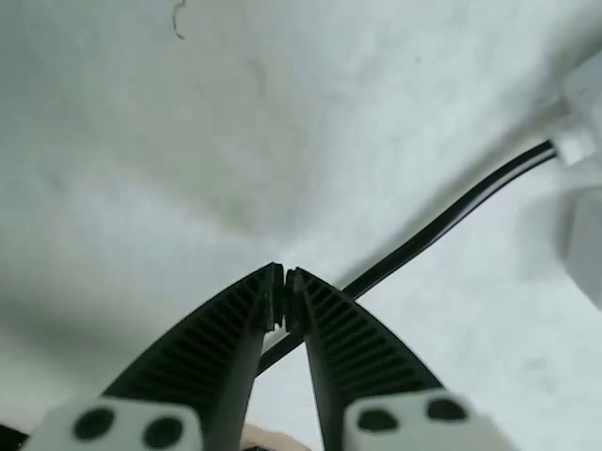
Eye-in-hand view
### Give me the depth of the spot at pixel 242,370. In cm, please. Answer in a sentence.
Along the camera's viewing axis, the spot at pixel 242,370 is 9.8cm out.

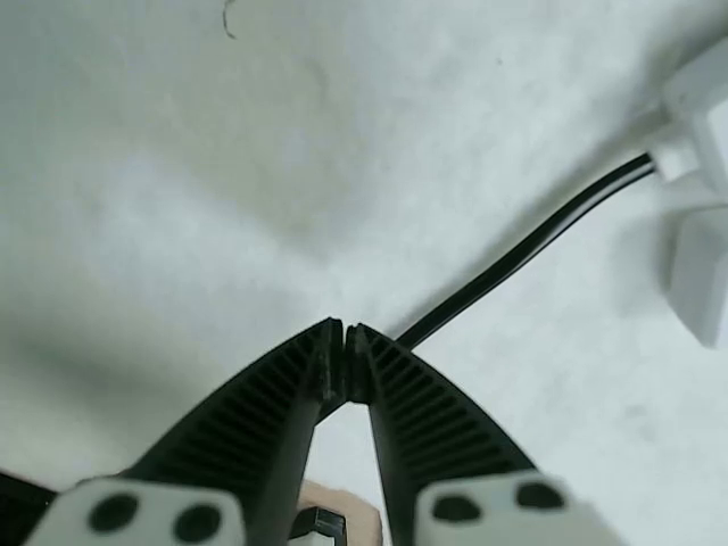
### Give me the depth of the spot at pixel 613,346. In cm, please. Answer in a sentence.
Along the camera's viewing axis, the spot at pixel 613,346 is 15.2cm out.

